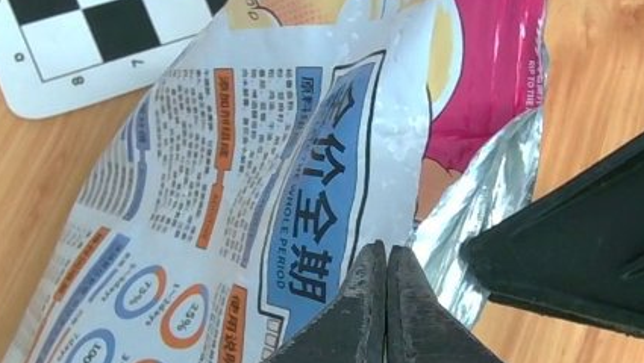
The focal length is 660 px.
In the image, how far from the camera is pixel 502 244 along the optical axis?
5.62 inches

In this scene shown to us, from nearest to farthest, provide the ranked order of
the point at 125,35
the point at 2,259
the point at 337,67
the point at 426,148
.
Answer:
the point at 426,148 → the point at 337,67 → the point at 2,259 → the point at 125,35

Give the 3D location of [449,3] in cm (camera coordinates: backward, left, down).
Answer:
(-15.9, -3.2, -4.4)

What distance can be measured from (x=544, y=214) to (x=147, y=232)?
0.177 metres

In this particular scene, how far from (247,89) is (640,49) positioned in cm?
40.5

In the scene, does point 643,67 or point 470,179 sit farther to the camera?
point 643,67

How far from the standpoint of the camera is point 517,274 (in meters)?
0.141

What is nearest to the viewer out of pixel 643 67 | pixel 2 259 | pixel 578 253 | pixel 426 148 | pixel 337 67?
pixel 578 253

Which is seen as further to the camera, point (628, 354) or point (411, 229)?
point (628, 354)

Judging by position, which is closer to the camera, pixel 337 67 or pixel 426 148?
pixel 426 148

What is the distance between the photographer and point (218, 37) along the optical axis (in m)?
0.243

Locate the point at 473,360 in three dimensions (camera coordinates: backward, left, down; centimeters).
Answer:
(-8.2, -2.0, 2.3)

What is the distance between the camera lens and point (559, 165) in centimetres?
48.0

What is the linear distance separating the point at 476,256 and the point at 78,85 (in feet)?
1.112

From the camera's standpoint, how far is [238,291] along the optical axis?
19.9 centimetres

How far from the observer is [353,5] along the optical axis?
0.191m

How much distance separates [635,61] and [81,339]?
0.453 metres

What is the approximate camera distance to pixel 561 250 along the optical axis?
0.138m

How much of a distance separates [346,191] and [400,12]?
0.163 feet

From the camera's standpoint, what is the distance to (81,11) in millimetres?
426

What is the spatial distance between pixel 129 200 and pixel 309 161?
133 mm

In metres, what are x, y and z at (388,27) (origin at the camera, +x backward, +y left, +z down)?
(-0.175, -0.018, -0.041)

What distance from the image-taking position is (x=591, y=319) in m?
0.135
